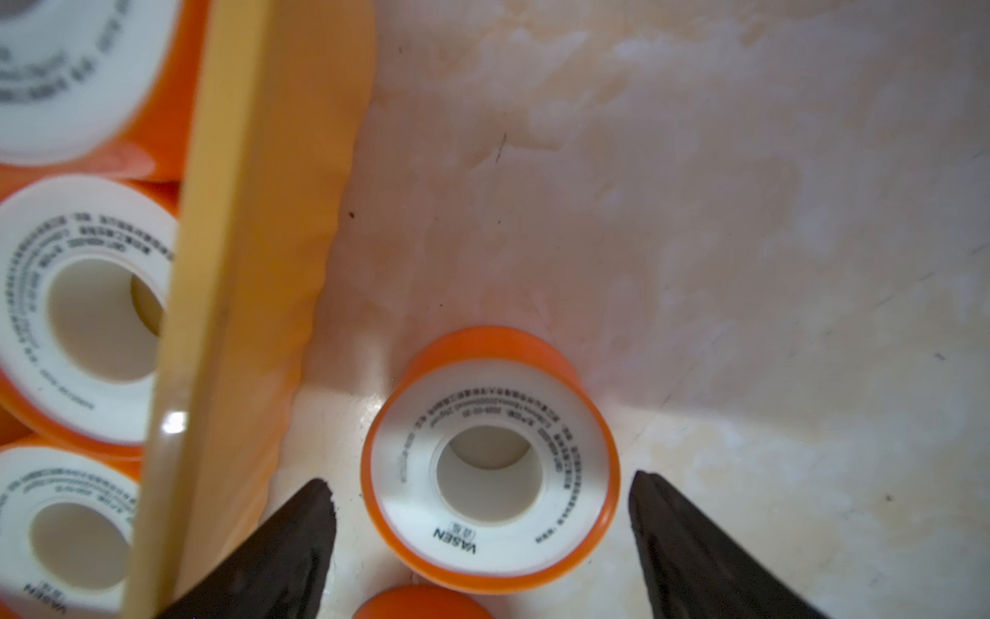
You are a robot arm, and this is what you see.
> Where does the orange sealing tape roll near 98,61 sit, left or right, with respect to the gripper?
Left.
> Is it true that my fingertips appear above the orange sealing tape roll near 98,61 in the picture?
No.
